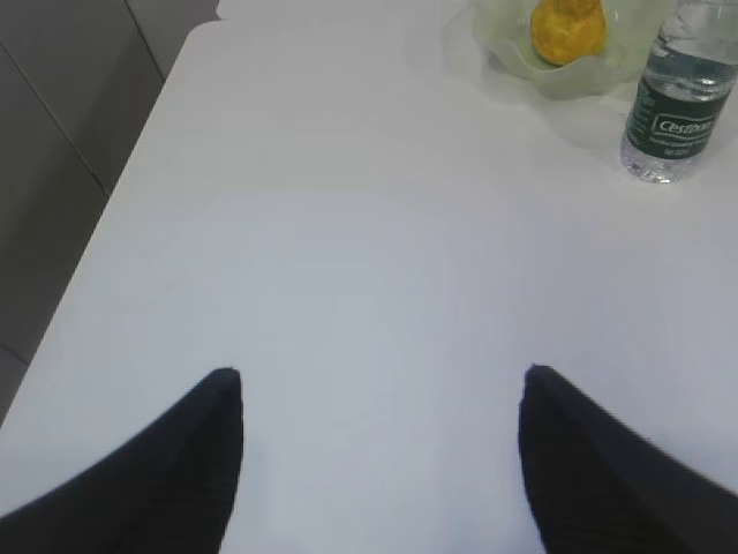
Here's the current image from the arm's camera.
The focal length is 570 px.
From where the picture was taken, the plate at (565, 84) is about 52 centimeters away.
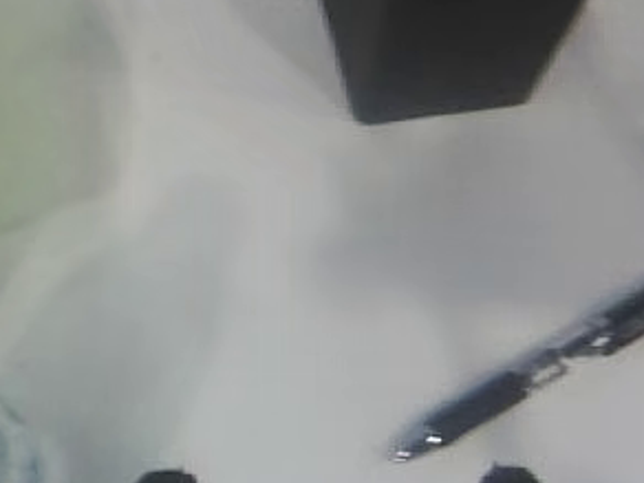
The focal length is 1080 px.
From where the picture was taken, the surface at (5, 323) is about 38 centimeters away.
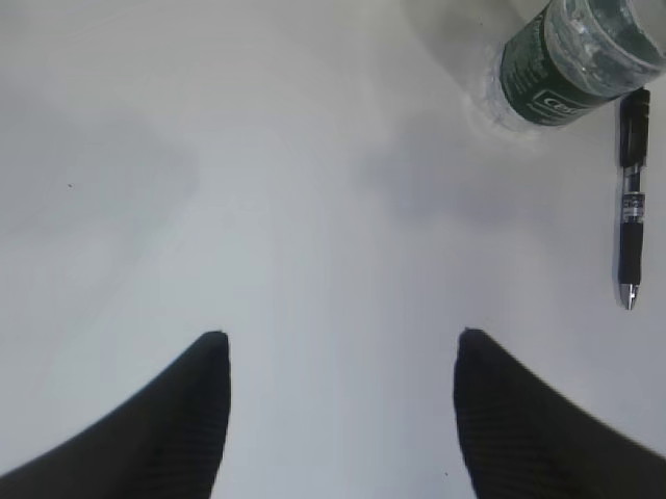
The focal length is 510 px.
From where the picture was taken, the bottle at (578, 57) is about 23 centimeters away.
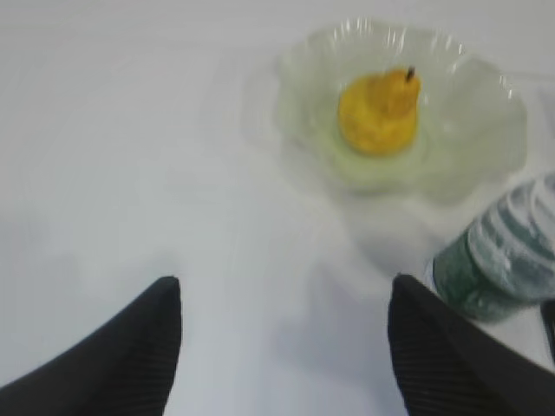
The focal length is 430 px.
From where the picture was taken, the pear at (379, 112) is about 34 centimeters away.
